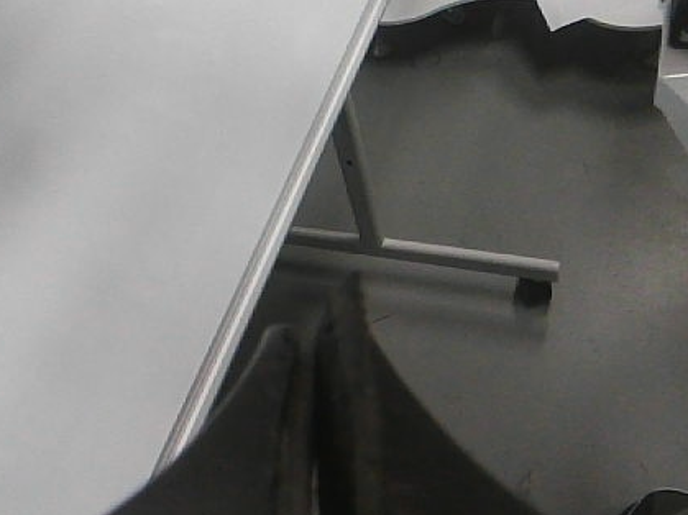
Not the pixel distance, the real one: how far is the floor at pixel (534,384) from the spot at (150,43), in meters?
0.993
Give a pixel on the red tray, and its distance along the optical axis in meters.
Not found
